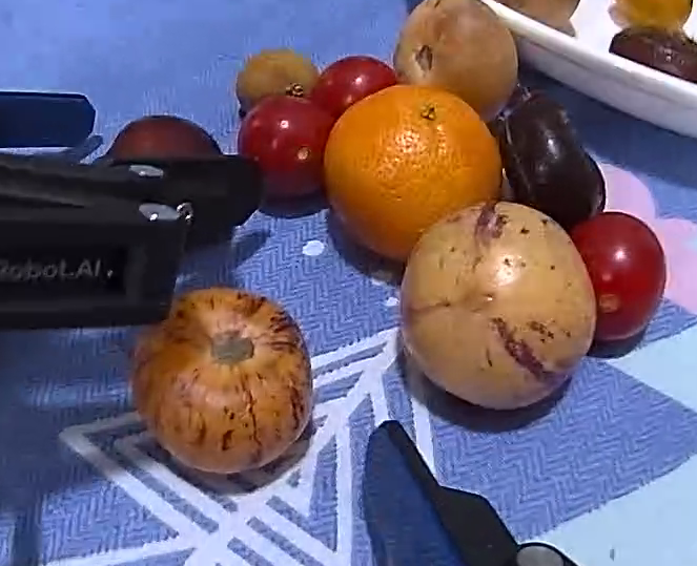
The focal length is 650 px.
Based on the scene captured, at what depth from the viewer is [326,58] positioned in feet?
0.821

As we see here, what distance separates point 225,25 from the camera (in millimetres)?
276

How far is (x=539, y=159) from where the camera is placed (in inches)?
6.37

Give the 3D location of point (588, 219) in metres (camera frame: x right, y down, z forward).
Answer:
(0.062, -0.015, 0.157)

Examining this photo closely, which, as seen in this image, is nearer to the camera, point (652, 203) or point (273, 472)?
point (273, 472)

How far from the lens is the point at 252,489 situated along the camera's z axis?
137 mm

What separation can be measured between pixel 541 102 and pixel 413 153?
1.72 inches

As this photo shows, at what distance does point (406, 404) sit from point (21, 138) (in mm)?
147

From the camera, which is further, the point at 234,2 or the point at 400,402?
the point at 234,2

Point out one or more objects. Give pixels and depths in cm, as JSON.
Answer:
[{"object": "speckled orange fruit", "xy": [221, 380], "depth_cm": 12.4}]

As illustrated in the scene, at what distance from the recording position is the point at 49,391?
15.2 centimetres

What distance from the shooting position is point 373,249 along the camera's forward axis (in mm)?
171

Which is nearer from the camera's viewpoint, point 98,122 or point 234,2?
point 98,122

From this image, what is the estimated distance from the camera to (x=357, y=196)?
6.38 inches

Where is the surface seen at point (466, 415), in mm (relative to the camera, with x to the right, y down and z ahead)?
(29, 31, 150)

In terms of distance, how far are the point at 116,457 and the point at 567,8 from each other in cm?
21.7

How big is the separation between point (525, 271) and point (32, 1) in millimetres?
326

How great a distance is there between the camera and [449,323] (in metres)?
0.130
